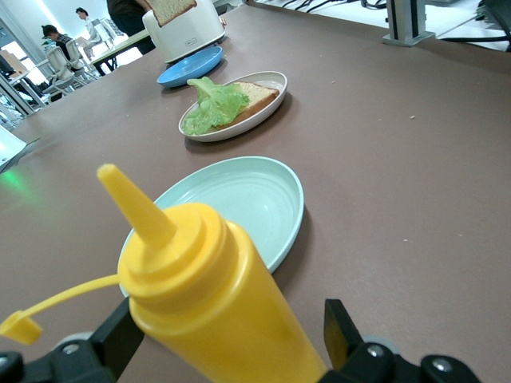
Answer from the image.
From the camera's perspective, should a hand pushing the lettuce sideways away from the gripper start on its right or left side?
right
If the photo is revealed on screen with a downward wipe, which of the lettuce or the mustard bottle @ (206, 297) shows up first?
the lettuce
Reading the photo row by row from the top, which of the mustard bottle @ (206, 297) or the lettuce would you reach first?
the lettuce
